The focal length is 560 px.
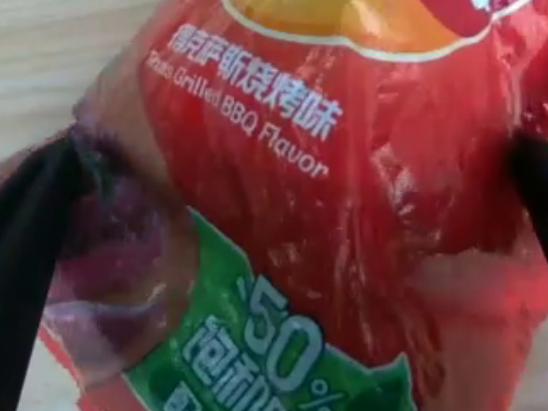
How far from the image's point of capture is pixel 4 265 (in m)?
0.086

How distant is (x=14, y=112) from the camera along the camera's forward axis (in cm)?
20.7

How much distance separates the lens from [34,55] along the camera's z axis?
0.715 ft

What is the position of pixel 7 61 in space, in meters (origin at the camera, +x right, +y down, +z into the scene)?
(-0.108, -0.058, 0.219)

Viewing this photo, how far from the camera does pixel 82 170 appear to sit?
4.63 inches

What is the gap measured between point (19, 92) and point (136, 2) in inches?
2.30

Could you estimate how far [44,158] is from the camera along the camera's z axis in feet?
0.357

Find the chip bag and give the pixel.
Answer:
[346, 170]

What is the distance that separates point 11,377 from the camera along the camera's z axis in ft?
0.285

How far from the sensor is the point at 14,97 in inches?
8.28

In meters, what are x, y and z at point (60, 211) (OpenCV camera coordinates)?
(-0.042, 0.001, 0.108)

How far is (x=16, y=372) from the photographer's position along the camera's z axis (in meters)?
0.089
